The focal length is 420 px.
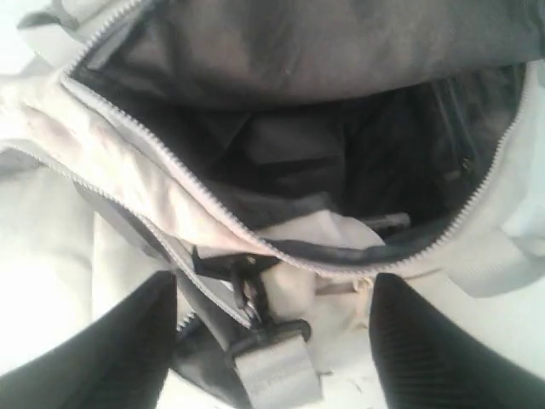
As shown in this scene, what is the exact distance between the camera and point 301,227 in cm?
21.0

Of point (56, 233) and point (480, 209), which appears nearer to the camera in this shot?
point (480, 209)

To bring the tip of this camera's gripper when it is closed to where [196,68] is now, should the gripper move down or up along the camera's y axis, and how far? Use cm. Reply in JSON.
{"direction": "up", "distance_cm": 9.8}

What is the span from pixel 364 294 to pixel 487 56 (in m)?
0.161

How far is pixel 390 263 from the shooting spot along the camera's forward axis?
20.4 cm

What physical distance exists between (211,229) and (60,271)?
0.192 meters

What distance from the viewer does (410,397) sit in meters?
0.092

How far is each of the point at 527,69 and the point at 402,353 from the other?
251mm

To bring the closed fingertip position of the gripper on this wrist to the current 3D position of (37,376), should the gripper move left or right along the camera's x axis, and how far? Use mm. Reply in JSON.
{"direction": "left", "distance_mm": 38}

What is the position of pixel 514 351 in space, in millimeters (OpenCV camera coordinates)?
(172, 117, 299)

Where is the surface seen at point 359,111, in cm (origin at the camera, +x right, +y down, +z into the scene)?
(7.0, -6.0, 33.6)

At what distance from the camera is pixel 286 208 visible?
0.214 meters

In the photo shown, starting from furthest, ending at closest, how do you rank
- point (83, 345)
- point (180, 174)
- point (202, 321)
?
point (202, 321)
point (180, 174)
point (83, 345)

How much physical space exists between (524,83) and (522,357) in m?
0.189

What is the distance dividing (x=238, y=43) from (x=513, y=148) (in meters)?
0.166

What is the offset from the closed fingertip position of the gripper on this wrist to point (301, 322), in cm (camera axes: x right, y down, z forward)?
(1.5, 4.6, 12.1)

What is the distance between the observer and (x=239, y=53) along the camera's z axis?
23.3 centimetres

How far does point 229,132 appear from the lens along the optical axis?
28.3 centimetres

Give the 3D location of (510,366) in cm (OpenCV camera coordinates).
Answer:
(4.3, 3.2, 7.5)

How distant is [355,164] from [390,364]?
0.240 m

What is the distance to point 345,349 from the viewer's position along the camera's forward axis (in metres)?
0.282

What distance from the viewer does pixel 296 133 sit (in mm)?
304

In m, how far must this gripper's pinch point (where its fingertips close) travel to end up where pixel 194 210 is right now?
0.083

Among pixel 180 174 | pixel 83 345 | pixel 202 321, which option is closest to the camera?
pixel 83 345

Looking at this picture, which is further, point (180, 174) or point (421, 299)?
point (180, 174)

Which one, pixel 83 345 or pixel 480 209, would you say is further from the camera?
pixel 480 209

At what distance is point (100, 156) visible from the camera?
19.6 centimetres
